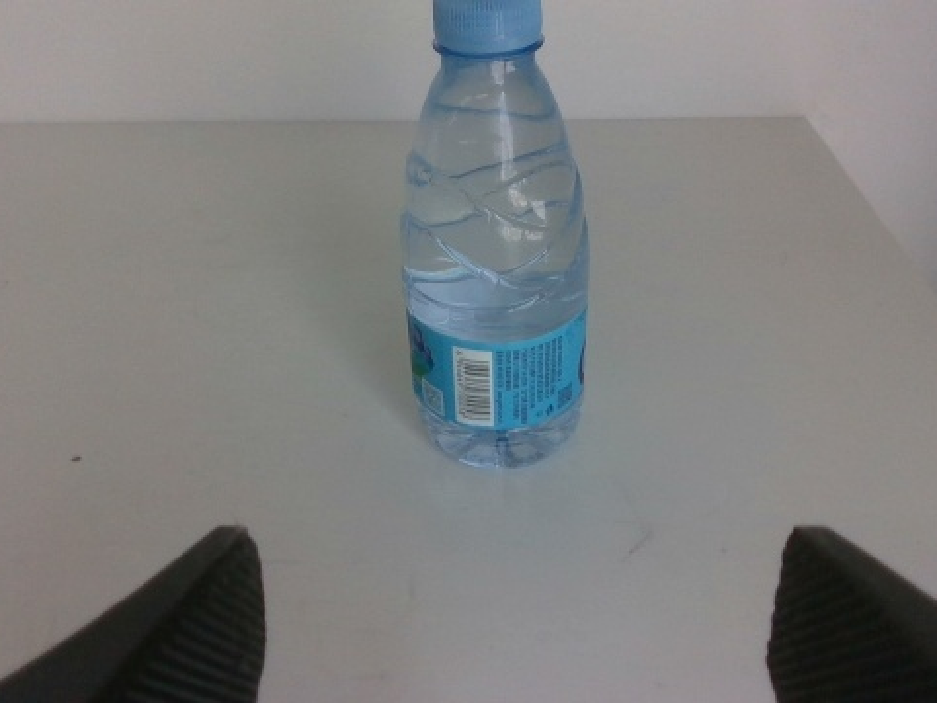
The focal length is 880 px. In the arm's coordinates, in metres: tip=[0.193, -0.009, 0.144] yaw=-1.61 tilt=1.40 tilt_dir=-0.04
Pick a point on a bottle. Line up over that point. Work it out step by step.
Bottle: at (494, 223)
Where the gripper would land: below the image
Gap right in the image ~ 0.000 m
Gap up in the image ~ 0.166 m
Image right, in the arm's axes = (cos(yaw), sin(yaw)) = (cos(-1.61), sin(-1.61)) = (-0.039, -0.999)
Image up, in the arm's axes = (-sin(yaw), cos(yaw)) = (0.999, -0.039)
Move = gap right * image right + gap up * image up = 0.000 * (-0.039, -0.999) + 0.166 * (0.999, -0.039) = (0.166, -0.006) m
Goal = tip + move = (0.193, -0.009) + (0.166, -0.006) = (0.359, -0.015) m
Length of the move = sqrt(0.166**2 + (-0.006)**2) = 0.166 m
Lined up before moving (within 0.02 m)? 0.166 >= 0.02, so no
